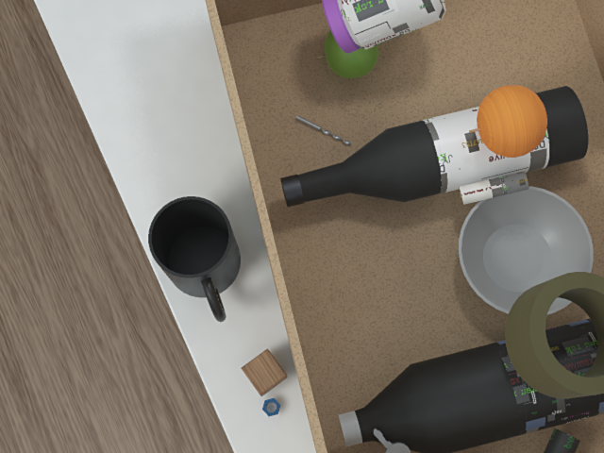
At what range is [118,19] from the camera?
3.322ft

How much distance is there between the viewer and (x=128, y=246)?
1790 millimetres

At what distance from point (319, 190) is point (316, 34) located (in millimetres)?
196

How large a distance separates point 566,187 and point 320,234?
261 mm

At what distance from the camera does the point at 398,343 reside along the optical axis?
3.031 feet

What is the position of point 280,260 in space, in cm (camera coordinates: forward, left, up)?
(94.5, 2.2, -3.4)

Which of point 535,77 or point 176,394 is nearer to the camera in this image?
point 535,77

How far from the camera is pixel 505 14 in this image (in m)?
1.01

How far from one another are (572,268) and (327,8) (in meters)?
0.35

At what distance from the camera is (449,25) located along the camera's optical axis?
100.5cm

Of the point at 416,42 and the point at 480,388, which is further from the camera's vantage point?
the point at 416,42

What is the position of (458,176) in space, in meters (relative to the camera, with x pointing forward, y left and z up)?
(0.903, -0.153, 0.048)

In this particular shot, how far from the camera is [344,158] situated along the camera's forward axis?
97.0 centimetres

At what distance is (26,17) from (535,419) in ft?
4.78

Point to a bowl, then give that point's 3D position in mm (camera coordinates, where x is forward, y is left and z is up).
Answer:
(522, 245), at (942, -225, -20)

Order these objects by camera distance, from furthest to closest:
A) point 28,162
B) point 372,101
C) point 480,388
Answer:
point 28,162 > point 372,101 > point 480,388

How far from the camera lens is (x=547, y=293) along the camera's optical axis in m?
0.78

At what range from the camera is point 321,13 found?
100.9cm

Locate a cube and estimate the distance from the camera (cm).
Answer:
(264,372), 88.9 cm
